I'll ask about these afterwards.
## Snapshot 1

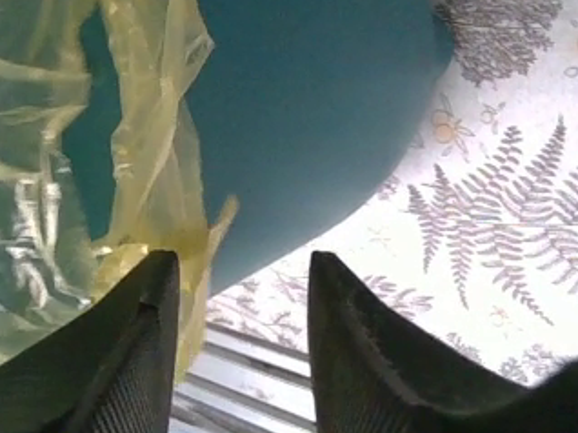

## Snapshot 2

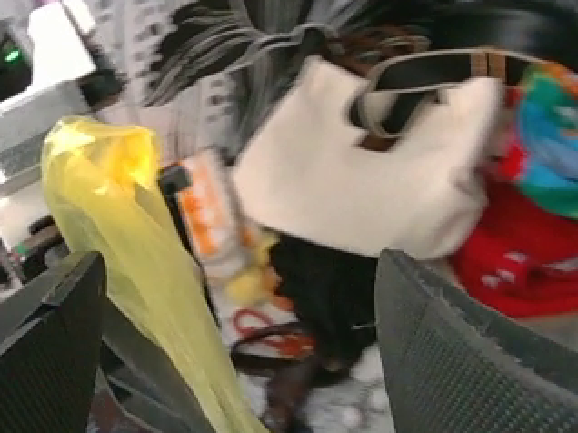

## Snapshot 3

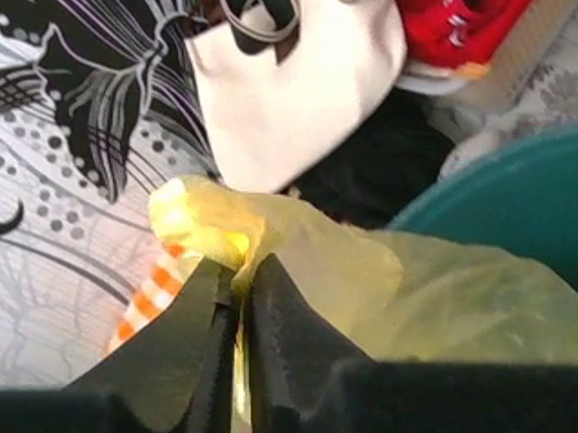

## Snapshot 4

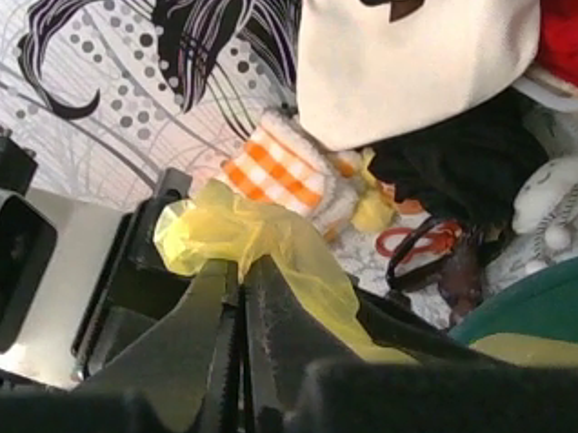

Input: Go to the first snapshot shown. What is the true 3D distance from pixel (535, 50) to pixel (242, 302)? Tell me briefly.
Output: The distance from pixel (535, 50) to pixel (242, 302) is 244mm.
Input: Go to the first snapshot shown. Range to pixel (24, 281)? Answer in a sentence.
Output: Relative to the camera, pixel (24, 281) sits at a depth of 135mm.
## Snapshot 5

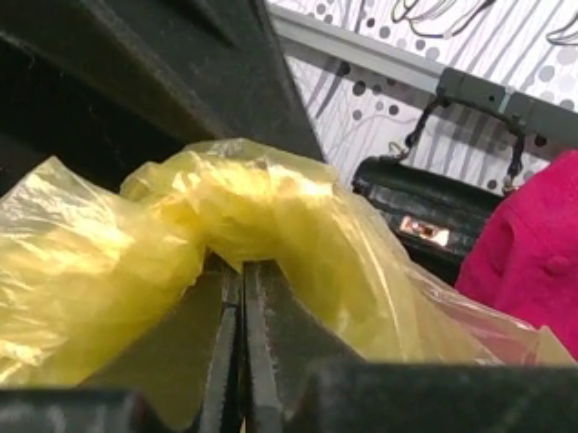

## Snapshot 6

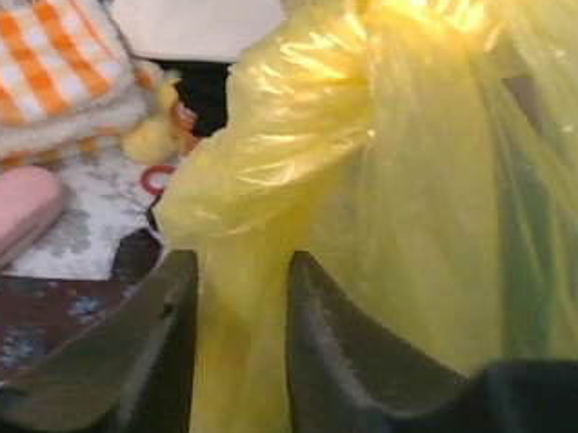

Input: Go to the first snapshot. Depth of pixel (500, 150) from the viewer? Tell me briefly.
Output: The depth of pixel (500, 150) is 354mm.
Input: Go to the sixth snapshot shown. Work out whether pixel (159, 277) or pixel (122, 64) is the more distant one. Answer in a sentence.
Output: As for pixel (159, 277) and pixel (122, 64), the farther away is pixel (122, 64).
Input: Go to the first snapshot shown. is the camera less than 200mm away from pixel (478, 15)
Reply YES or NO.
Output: NO
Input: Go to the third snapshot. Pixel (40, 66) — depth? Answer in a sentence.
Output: The distance between the camera and pixel (40, 66) comes out to 739mm.
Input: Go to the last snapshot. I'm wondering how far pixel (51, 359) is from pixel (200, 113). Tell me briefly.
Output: As the crow flies, pixel (200, 113) to pixel (51, 359) is 516mm.
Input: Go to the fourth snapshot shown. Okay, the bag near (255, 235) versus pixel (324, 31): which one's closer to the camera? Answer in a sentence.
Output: Between the bag near (255, 235) and pixel (324, 31), the lens is nearest to the bag near (255, 235).
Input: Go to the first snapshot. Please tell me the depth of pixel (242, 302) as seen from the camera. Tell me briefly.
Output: Pixel (242, 302) has a depth from the camera of 475mm.
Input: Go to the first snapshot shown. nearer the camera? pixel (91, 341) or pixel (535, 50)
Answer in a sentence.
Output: Looking at pixel (91, 341) and pixel (535, 50), what sits nearer the lens is pixel (91, 341).
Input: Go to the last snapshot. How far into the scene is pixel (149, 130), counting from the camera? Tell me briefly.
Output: The depth at pixel (149, 130) is 611mm.
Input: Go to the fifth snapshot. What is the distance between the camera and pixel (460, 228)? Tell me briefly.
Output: The z-distance from the camera to pixel (460, 228) is 640mm.
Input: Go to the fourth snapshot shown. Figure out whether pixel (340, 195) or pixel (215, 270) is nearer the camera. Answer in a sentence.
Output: In the depth comparison of pixel (215, 270) and pixel (340, 195), the closer one is pixel (215, 270).
